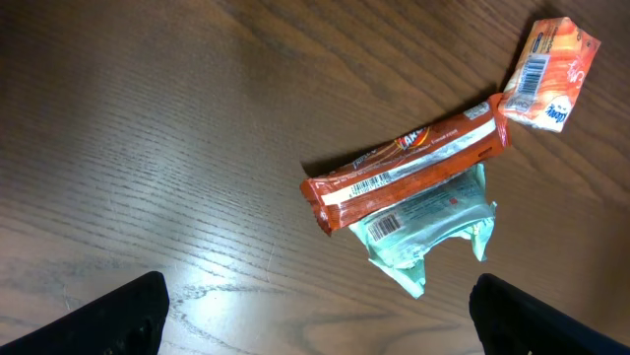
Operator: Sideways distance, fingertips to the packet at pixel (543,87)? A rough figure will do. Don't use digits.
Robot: seventeen centimetres to the right
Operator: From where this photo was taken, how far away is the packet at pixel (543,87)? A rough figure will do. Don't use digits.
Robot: twenty-three centimetres
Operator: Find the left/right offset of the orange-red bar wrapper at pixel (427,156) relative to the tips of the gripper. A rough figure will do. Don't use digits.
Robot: eight centimetres to the right
